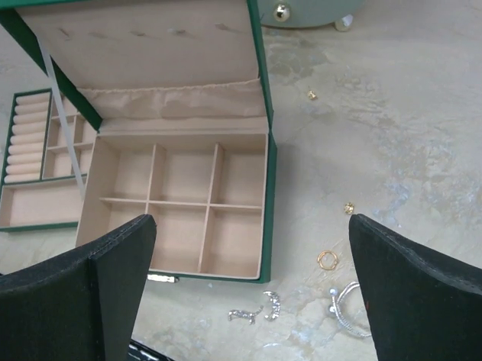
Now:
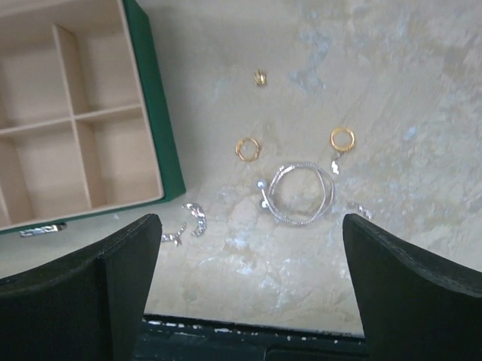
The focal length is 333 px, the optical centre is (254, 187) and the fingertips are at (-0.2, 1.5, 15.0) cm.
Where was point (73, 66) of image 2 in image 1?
[218, 170]
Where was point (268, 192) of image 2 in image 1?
[337, 300]
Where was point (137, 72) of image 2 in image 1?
[265, 186]
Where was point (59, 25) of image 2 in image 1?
[220, 144]
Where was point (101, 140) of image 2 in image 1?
[219, 225]
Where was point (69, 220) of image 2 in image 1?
[181, 276]
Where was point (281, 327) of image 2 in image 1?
out of view
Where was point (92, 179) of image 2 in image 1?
[206, 251]
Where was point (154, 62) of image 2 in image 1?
[274, 180]
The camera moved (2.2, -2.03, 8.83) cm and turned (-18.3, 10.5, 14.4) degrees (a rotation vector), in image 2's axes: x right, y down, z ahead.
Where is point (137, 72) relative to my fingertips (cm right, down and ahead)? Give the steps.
In image 1: (265, 186)
Lens distortion: small
Without the rotation = (265, 186) rotated by (18.3, -10.5, -14.4) degrees = (188, 81)
Parallax in x = 188 - 137 = 51 px
Pixels from centre = 188 - 254 = -66 px
Depth = (focal length * move right - pixels from centre * move ahead) / parallax = (333 * 2.2 - (-66) * 8.83) / 51 = (732.6 - (-582.78)) / 51 = 1315.38 / 51 = 25.8 cm
Right of the camera = (x - centre x) * depth / focal length = (137 - 254) * 25.8 / 333 = -9.1 cm
Down from the camera = (y - centre y) * depth / focal length = (72 - 187) * 25.8 / 333 = -8.9 cm
From the fingertips = (right, down, depth) - fingertips = (-9.1, -8.9, 25.8) - (-0.2, 1.5, 15.0) = (-8.9, -10.4, 10.8) cm
Between the fingers? no
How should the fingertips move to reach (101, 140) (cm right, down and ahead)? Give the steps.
In image 1: (219, 225)
Lens distortion: small
Without the rotation = (219, 225) rotated by (18.3, -10.5, -14.4) degrees = (152, 134)
Parallax in x = 152 - 101 = 51 px
Pixels from centre = 152 - 254 = -102 px
Depth = (focal length * move right - pixels from centre * move ahead) / parallax = (333 * 2.2 - (-102) * 8.83) / 51 = (732.6 - (-900.66)) / 51 = 1633.26 / 51 = 32.0 cm
Right of the camera = (x - centre x) * depth / focal length = (101 - 254) * 32.0 / 333 = -14.7 cm
Down from the camera = (y - centre y) * depth / focal length = (140 - 187) * 32.0 / 333 = -4.5 cm
From the fingertips = (right, down, depth) - fingertips = (-14.7, -4.5, 32.0) - (-0.2, 1.5, 15.0) = (-14.5, -6.0, 17.0) cm
Between the fingers? no
